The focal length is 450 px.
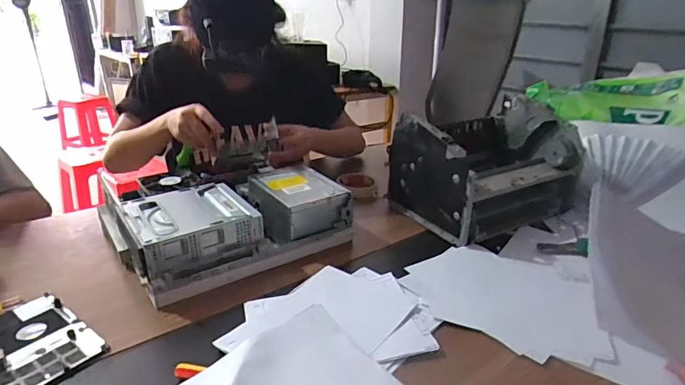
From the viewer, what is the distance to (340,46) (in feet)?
9.247

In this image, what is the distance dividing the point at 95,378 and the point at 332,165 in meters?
0.841

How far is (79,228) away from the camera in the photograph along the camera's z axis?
77.2cm

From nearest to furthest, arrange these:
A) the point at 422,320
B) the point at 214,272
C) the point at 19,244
the point at 422,320 → the point at 214,272 → the point at 19,244

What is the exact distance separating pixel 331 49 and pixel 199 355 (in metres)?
2.600

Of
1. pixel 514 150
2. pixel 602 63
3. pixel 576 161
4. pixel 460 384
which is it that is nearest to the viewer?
pixel 460 384

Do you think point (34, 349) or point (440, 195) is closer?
point (34, 349)

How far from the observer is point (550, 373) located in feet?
1.603

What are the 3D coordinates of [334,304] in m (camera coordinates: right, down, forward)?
(-0.011, 0.148, 0.589)

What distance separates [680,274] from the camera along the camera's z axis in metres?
0.525

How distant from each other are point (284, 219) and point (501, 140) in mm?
591

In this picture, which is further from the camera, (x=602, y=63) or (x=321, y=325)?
(x=602, y=63)

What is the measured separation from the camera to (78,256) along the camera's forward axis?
2.344 feet

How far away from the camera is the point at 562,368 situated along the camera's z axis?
0.497 metres

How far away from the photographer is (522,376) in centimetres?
48.6

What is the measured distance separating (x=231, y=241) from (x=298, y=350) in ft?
0.704

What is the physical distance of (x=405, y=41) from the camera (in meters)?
2.551

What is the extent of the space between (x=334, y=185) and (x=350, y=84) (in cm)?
191.2

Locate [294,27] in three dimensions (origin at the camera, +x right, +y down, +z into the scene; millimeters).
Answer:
(-262, -900, 2433)

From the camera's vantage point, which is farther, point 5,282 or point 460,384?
point 5,282

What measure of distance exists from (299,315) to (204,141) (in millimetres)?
417

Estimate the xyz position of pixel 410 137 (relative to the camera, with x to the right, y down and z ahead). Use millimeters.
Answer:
(126, -102, 822)

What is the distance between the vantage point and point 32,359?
49.3 cm
